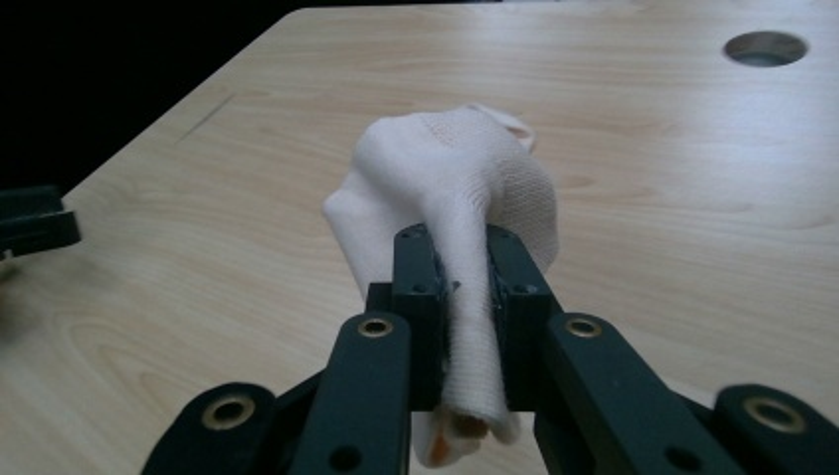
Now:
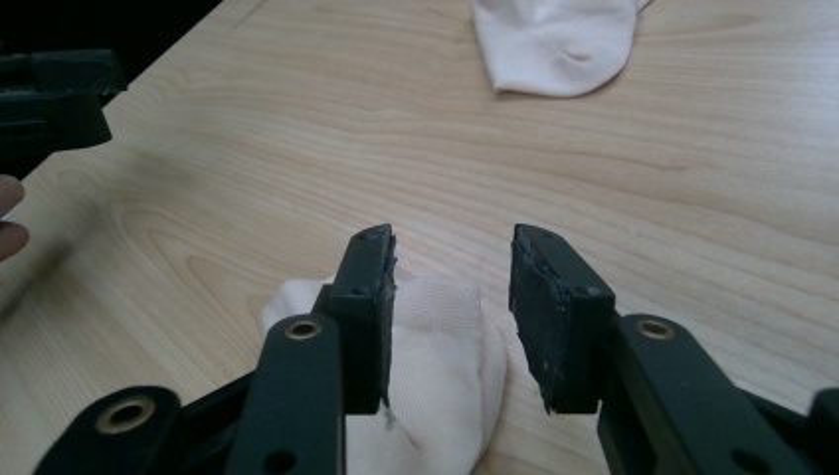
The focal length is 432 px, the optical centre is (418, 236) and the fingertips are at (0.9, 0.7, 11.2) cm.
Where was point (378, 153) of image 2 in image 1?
[315, 278]
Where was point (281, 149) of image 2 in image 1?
[229, 268]
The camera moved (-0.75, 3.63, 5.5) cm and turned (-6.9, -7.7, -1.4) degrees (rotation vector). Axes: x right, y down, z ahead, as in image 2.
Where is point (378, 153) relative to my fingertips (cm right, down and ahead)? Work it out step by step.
In image 1: (315, 278)
Lens distortion: small
With the camera's turn undone = (315, 278) rotated by (6.9, 7.7, 1.4) degrees = (375, 224)
Parallax in y = 224 − 153 = 71 px
Pixels from centre = 224 − 236 = -12 px
Depth = (focal length × move down − pixels from centre × move ahead) / parallax = (432 × 3.63 − (-12) × 5.5) / 71 = (1568.16 − (-66)) / 71 = 1634.16 / 71 = 23.0 cm
Right of the camera = (x − centre x) × depth / focal length = (378 − 418) × 23.0 / 432 = -2.1 cm
Down from the camera = (y − centre y) × depth / focal length = (153 − 236) × 23.0 / 432 = -4.4 cm
Offset = (right, down, depth) − fingertips = (-2.1, -4.4, 23.0) − (0.9, 0.7, 11.2) = (-3.0, -5.1, 11.8) cm
Is that point where the fingertips would close? no
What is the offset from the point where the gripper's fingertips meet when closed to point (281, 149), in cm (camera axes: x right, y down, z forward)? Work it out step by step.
In image 1: (229, 268)
Lens distortion: small
With the camera's turn undone = (229, 268) rotated by (6.9, 7.7, 1.4) degrees = (295, 212)
Parallax in y = 212 − 149 = 63 px
Pixels from centre = 212 − 236 = -24 px
Depth = (focal length × move down − pixels from centre × move ahead) / parallax = (432 × 3.63 − (-24) × 5.5) / 63 = (1568.16 − (-132)) / 63 = 1700.16 / 63 = 27.0 cm
Right of the camera = (x − centre x) × depth / focal length = (281 − 418) × 27.0 / 432 = -8.6 cm
Down from the camera = (y − centre y) × depth / focal length = (149 − 236) × 27.0 / 432 = -5.4 cm
Offset = (right, down, depth) − fingertips = (-8.6, -5.4, 27.0) − (0.9, 0.7, 11.2) = (-9.5, -6.1, 15.8) cm
Is that point where the fingertips would close? no
